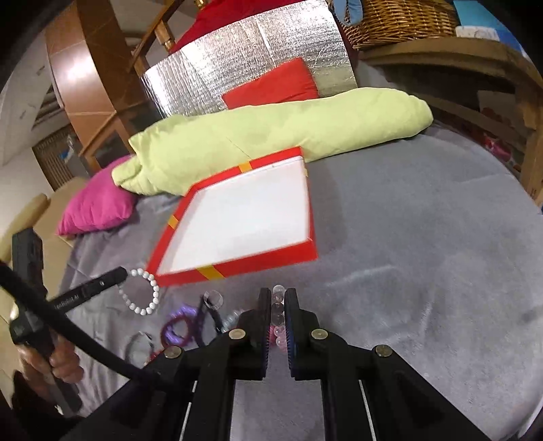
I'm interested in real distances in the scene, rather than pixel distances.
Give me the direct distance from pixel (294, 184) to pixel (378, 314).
0.248 m

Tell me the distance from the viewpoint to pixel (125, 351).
0.215 m

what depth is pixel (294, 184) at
0.338 m

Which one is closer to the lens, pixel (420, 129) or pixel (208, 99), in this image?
pixel (420, 129)

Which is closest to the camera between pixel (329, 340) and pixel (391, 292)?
pixel (329, 340)

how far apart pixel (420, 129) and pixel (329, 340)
0.466 m

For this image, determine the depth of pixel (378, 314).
0.153 m

